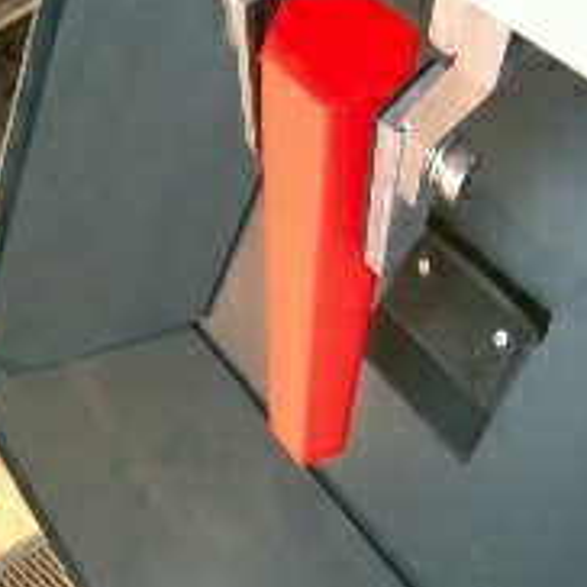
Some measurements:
Along the camera's viewing axis, the spot at pixel (249,224) is five hundred twenty millimetres out.
Of the spot at pixel (375,53) and the spot at pixel (62,301), the more remote from the camera is the spot at pixel (62,301).
From the lens, the spot at pixel (195,520) is about four hundred eighty-seven millimetres away.
Between the spot at pixel (266,369) and the spot at pixel (424,343), the one lying at greater depth is the spot at pixel (266,369).
